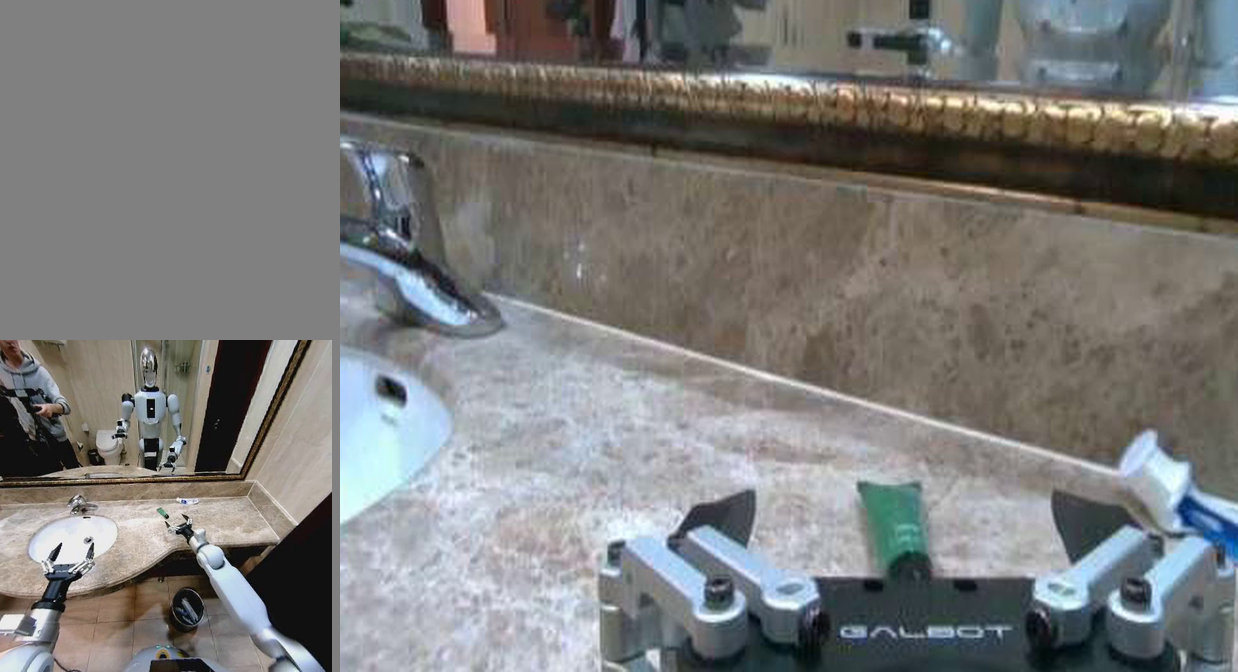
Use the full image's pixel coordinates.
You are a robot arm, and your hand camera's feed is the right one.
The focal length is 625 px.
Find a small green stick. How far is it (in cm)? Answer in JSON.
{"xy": [899, 524], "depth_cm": 30.9}
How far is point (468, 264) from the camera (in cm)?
64.3
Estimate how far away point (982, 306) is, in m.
0.43
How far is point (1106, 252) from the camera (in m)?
0.39
